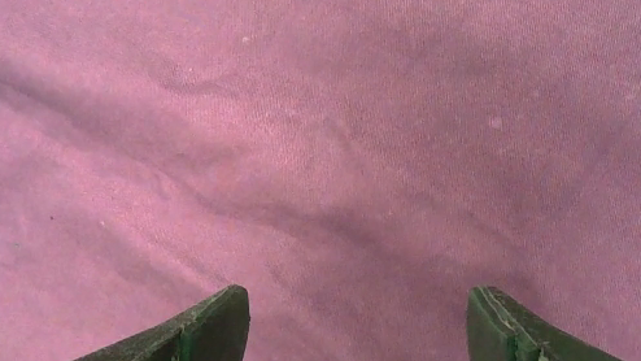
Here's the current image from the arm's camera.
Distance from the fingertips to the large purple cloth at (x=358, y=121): 2.7 in.
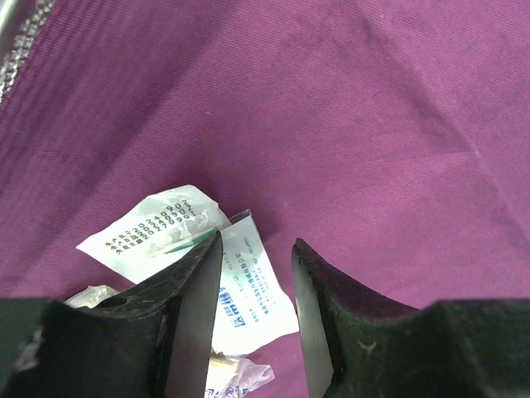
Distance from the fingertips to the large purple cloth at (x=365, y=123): 2.8 in.
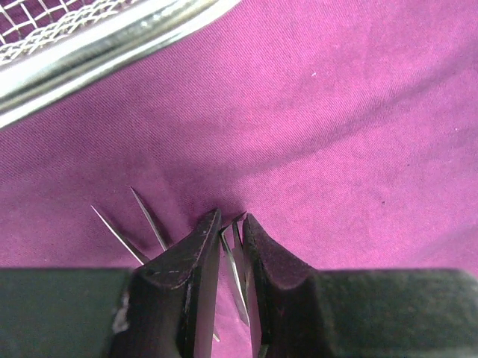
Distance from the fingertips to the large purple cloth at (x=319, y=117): 2.6 in.
